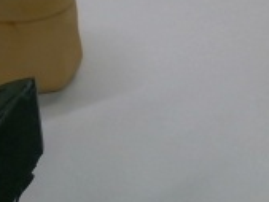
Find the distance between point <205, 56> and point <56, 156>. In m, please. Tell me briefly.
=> Close to 0.130 metres.
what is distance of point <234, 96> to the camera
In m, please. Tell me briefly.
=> 0.223 metres.
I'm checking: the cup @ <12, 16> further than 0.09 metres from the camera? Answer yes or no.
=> Yes.
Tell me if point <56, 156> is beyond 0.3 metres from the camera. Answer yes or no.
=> No.
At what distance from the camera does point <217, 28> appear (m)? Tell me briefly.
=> Around 0.279 metres.
